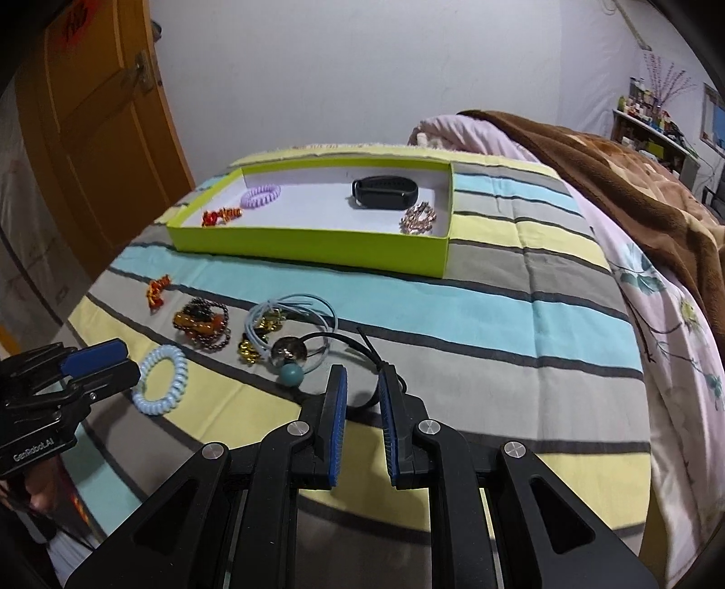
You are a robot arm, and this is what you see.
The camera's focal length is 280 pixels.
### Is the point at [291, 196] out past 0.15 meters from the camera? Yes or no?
yes

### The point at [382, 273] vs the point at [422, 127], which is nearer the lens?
the point at [382, 273]

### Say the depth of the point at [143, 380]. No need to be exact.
0.15 meters

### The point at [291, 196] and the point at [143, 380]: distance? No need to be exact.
0.25 meters

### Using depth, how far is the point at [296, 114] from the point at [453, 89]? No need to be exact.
0.78 meters

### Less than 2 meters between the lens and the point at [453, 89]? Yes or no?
yes

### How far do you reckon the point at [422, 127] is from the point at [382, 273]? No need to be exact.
0.65 meters

